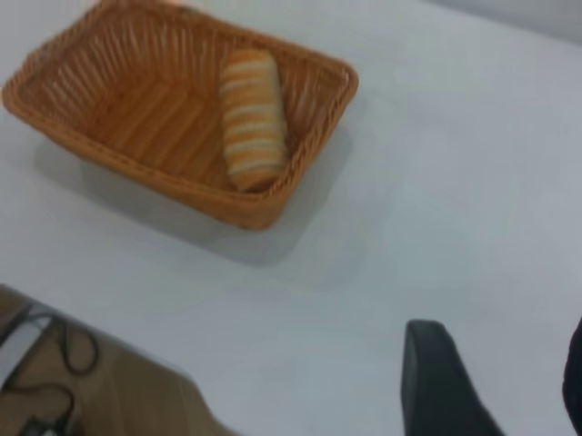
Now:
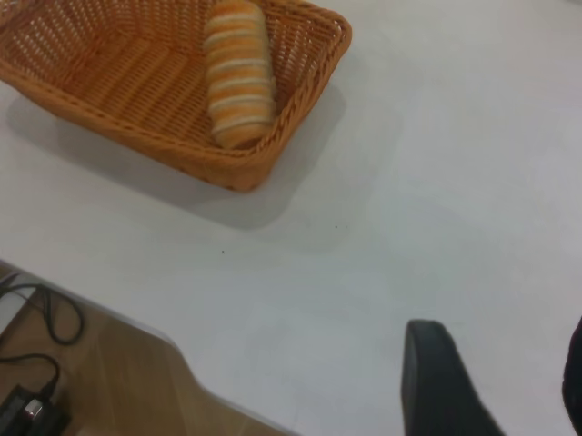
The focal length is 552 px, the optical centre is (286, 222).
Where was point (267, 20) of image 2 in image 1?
[279, 68]
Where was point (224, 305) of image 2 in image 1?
[237, 340]
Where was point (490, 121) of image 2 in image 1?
[493, 161]
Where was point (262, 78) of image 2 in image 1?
[274, 123]
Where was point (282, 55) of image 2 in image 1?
[293, 101]
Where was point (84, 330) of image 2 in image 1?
[98, 359]
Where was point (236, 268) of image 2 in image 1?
[250, 304]
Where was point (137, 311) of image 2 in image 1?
[155, 345]
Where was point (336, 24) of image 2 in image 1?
[343, 72]
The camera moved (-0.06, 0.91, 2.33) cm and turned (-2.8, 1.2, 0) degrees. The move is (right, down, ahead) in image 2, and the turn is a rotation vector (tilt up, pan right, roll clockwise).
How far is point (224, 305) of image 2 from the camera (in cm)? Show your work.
Same point in image 1: (237, 340)
Lens distortion: small
Corrected for the turn = (237, 340) rotated by (2.8, -1.2, 0) degrees = (226, 312)
Parallax in y = 312 - 305 = 7 px, too small to triangulate
Depth ≈ 44.8 cm
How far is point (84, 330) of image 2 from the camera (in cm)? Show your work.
Same point in image 1: (98, 359)
Lens distortion: small
Corrected for the turn = (98, 359) rotated by (2.8, -1.2, 0) degrees = (87, 332)
Parallax in x = 87 - 84 = 3 px, too small to triangulate
Depth ≈ 132.0 cm
